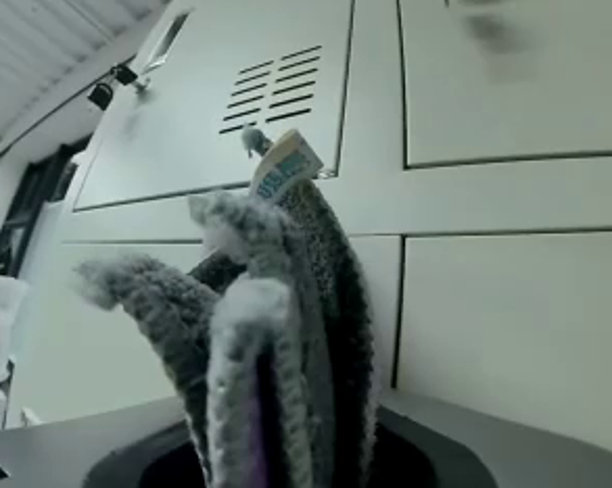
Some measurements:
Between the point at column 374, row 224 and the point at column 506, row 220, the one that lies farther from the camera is the point at column 374, row 224.
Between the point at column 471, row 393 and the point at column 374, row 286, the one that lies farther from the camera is the point at column 374, row 286.
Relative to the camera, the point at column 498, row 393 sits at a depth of 8.6 cm.
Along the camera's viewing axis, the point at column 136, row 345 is 15.6 cm out.
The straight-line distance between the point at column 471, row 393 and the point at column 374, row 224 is 6.9 cm.
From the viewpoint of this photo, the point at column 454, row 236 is 10.9 cm away.
